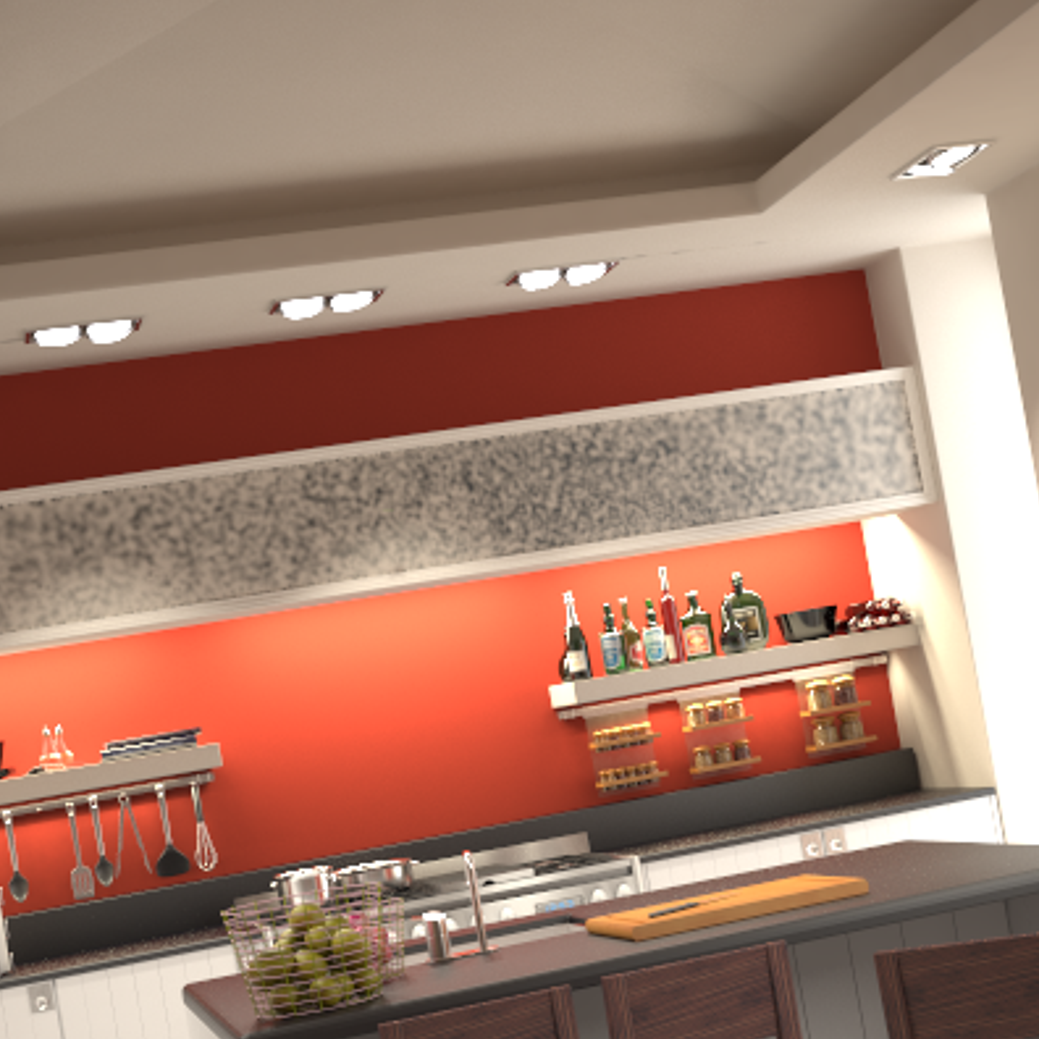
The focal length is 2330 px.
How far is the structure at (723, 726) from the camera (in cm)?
891.4
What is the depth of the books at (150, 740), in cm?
823.8
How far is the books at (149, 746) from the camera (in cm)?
821.2
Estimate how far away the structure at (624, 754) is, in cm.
880.8
